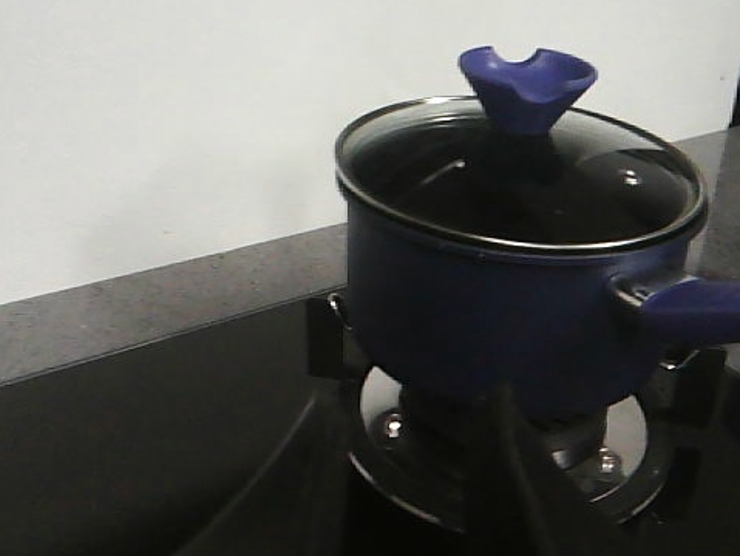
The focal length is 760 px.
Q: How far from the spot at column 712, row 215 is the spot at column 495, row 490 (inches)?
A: 26 in
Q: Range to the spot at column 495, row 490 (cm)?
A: 10 cm
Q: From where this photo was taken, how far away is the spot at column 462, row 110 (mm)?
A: 397 mm
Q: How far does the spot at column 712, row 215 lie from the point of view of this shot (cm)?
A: 68 cm
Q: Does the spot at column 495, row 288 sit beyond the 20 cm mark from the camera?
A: yes
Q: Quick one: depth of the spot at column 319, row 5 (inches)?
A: 21 in
